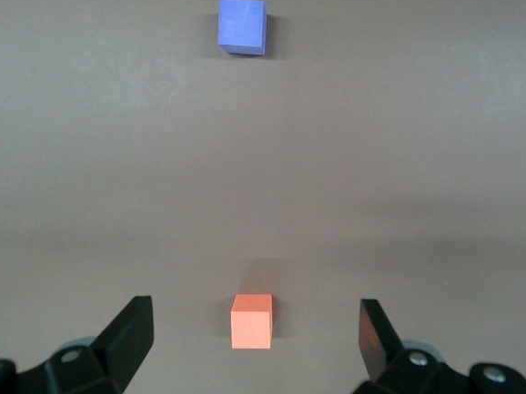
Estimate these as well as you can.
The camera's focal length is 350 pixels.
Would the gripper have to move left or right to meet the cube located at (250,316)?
left
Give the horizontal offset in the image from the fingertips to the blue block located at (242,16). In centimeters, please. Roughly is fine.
4 cm left
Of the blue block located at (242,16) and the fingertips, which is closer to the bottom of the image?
the fingertips
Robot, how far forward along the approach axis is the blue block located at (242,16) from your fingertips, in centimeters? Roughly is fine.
around 34 cm
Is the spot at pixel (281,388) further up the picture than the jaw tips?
no
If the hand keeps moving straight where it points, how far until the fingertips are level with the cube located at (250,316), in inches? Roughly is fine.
around 14 in
